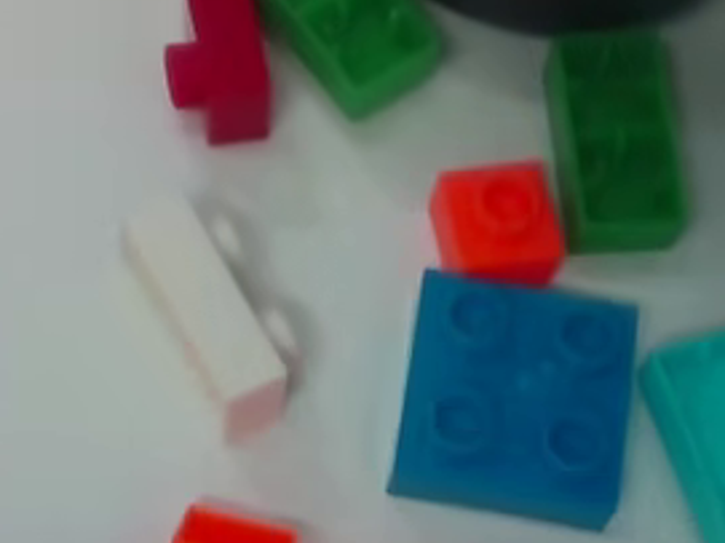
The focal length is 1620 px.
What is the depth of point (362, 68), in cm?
23.5
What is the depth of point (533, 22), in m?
0.239
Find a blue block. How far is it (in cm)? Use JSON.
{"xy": [520, 391], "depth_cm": 22.3}
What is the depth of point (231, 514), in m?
0.222
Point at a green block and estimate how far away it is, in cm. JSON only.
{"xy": [346, 17], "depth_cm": 23.7}
